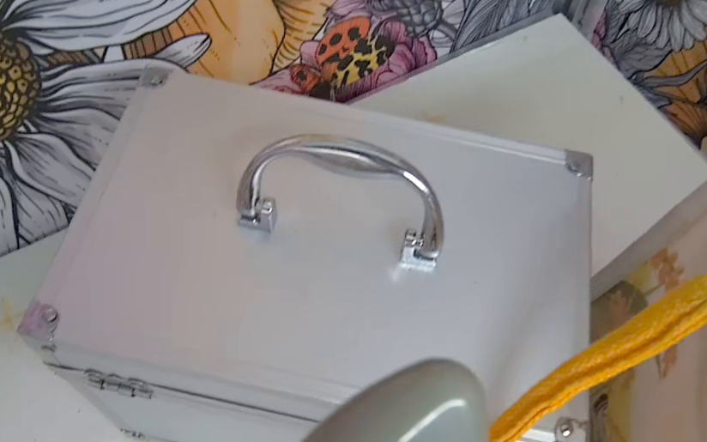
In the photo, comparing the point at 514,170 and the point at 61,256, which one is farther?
the point at 514,170

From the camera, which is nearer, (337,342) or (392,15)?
(337,342)

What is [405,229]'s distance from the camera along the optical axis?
0.292 metres

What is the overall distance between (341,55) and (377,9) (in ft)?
0.155

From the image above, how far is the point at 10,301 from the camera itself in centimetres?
43.1

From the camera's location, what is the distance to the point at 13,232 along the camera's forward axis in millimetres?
453

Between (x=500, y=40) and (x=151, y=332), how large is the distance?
495 mm

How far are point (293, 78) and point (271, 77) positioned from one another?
2.5 cm

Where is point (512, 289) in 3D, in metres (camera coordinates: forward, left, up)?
(0.278, -0.078, -0.032)

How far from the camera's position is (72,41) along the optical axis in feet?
1.266

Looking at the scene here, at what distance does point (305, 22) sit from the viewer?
492mm

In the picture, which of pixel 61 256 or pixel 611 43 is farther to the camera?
pixel 611 43

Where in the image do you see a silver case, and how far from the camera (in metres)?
(173,254), 0.278 metres

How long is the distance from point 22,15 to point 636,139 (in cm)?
50.2

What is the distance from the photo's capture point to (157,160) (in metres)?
0.306

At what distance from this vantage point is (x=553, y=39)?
0.631m

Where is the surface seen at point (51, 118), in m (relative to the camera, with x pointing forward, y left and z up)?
(0.412, 0.204, 0.061)

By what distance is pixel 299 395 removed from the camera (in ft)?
0.810
